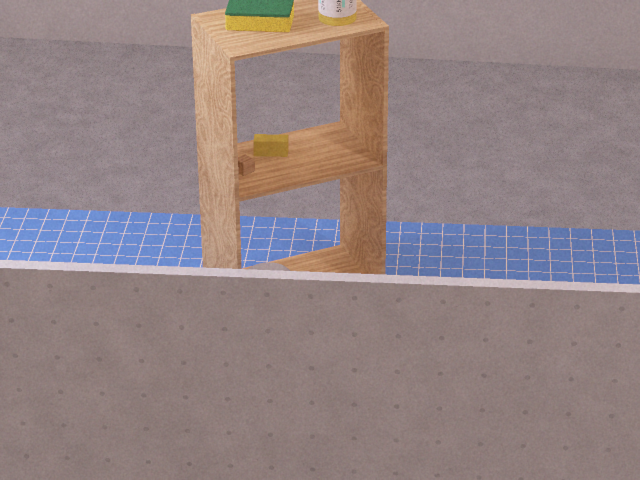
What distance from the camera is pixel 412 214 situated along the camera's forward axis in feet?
15.637

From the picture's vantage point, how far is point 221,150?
9.788ft

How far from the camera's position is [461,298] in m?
2.454

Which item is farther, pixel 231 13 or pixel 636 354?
pixel 231 13

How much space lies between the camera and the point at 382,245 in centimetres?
314.6

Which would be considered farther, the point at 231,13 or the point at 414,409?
the point at 231,13

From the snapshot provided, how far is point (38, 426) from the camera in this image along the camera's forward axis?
8.620 ft

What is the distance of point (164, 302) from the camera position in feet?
8.193

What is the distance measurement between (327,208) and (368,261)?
1581 mm

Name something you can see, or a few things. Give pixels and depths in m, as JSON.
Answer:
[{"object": "sponge", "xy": [259, 15], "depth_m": 2.903}]

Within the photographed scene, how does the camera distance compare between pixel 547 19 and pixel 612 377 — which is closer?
pixel 612 377

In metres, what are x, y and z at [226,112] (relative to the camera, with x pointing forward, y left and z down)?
(2.916, 0.148, -0.202)

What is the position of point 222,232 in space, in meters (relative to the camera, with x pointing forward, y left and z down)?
(3.077, 0.163, -0.013)

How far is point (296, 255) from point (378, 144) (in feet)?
1.094

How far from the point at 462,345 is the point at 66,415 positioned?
57.5 centimetres

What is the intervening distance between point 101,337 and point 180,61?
3077mm

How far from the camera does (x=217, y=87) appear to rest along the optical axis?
2930 millimetres

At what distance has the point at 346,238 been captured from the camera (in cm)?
329.5
